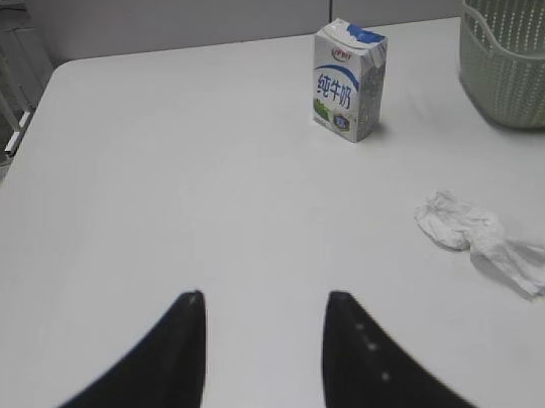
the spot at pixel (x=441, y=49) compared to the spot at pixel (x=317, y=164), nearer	spot at pixel (x=317, y=164)
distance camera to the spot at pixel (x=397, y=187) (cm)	52.4
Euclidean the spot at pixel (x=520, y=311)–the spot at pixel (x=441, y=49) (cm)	42.4
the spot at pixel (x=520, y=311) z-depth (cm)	41.1
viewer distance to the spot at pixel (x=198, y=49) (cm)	77.2
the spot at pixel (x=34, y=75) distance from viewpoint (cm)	172.1
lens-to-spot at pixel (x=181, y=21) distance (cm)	75.9
